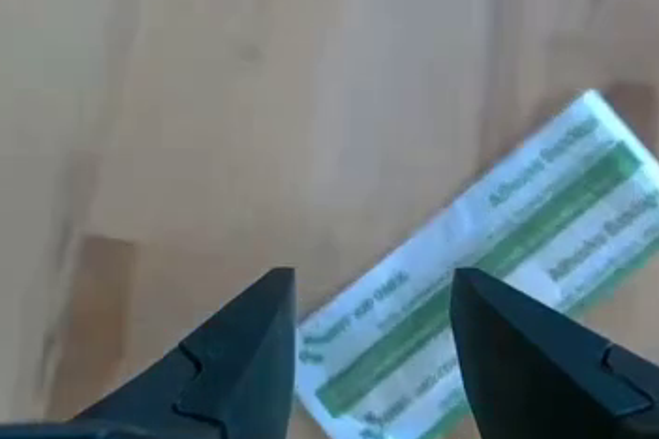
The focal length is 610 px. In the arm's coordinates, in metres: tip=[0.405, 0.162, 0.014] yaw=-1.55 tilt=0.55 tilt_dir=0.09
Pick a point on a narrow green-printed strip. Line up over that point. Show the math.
Narrow green-printed strip: at (340, 393)
Going straight down, the gripper lands at: (380, 294)
Gap right in the picture ≈ -0.008 m
Gap up in the picture ≈ -0.020 m
Picture right, in the arm's axes = (cos(yaw), sin(yaw)) = (cos(-1.55), sin(-1.55)) = (0.021, -1.000)
Picture up, in the arm's axes = (-sin(yaw), cos(yaw)) = (1.000, 0.021)
Move = gap right × picture right + gap up × picture up = -0.008 × (0.021, -1.000) + (-0.020) × (1.000, 0.021) = (-0.020, 0.008) m
Goal = tip + move = (0.405, 0.162) + (-0.020, 0.008) = (0.385, 0.170) m
Distance to move = √((-0.020)² + 0.008²) = 0.022 m
Lined up before the move (within 0.02 m)? 0.022 ≥ 0.02, so no
